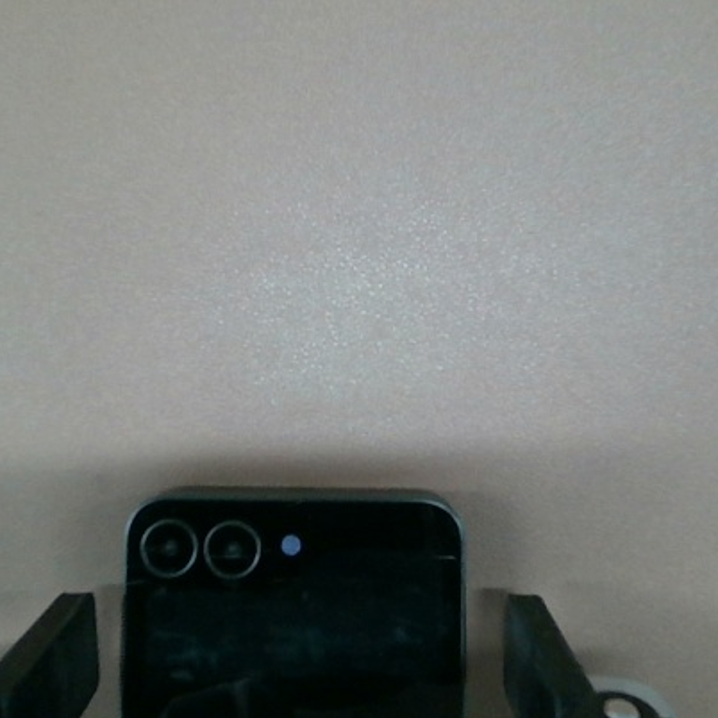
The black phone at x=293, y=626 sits 23 millimeters from the gripper's fingertips.
